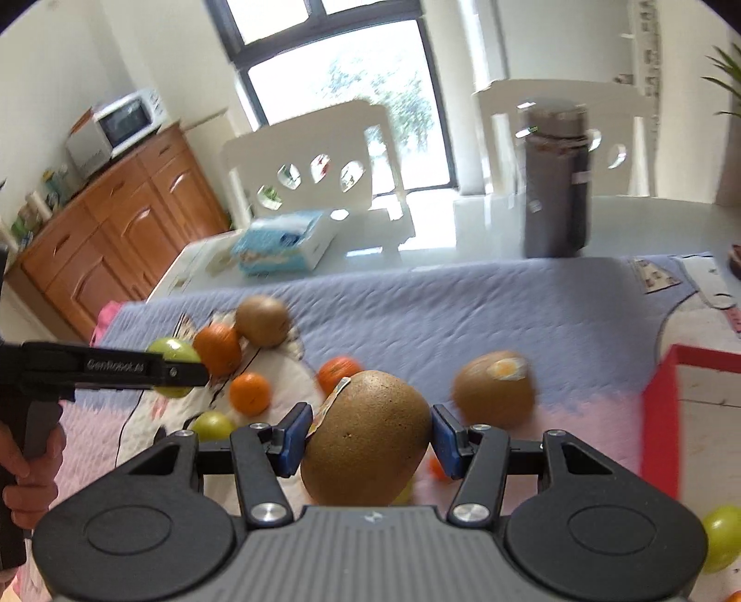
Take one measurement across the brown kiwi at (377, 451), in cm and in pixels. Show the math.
Physical size ≈ 4.1 cm
Edge pixels: (314, 420), (416, 470)
Size in pixels = √((416 − 314)² + (470 − 420)²) = 114 px
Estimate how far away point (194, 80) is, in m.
1.339
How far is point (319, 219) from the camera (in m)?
0.480
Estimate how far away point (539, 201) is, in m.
0.313
